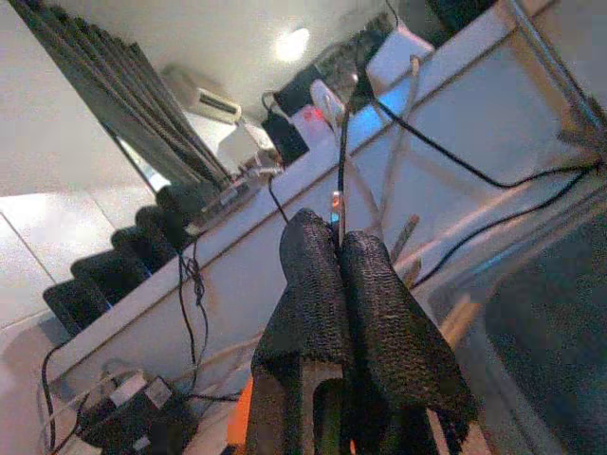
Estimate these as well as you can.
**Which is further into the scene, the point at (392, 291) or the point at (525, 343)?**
the point at (525, 343)

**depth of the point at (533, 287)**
approximately 37.7 cm

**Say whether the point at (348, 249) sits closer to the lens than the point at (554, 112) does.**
yes

